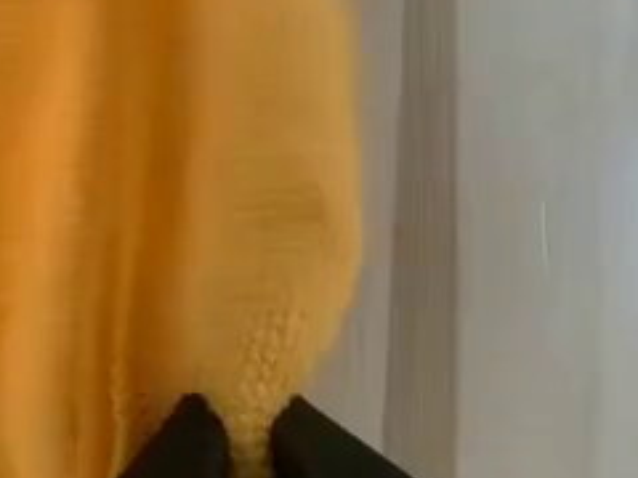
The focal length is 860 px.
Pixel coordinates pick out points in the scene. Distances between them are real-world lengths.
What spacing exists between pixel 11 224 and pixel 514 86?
3.76 inches

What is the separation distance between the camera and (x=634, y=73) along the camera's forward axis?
0.585 feet

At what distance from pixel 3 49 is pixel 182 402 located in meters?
0.063

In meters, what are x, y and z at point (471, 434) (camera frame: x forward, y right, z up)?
(0.169, 0.028, -0.037)

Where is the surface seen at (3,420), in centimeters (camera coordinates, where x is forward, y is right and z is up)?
(12.5, -4.8, -2.8)

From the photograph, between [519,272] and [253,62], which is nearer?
[253,62]

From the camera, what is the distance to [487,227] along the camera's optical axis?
0.552ft

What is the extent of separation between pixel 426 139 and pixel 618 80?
41mm

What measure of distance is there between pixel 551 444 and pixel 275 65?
0.095m

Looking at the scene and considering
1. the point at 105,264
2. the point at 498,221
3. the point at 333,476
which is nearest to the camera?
the point at 333,476

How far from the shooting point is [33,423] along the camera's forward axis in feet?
0.410

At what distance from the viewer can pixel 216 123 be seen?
124 mm

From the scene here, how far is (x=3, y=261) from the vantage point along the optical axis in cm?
12.6

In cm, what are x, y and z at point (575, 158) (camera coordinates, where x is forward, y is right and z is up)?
(17.4, 4.7, 1.5)

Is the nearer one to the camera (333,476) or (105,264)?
(333,476)

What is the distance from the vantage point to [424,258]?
0.164 m

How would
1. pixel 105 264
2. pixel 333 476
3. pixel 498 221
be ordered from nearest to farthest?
pixel 333 476
pixel 105 264
pixel 498 221

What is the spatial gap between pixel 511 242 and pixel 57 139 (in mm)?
88

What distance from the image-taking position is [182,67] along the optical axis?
4.98 inches

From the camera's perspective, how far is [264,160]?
0.124m

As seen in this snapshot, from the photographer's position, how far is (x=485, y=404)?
170mm
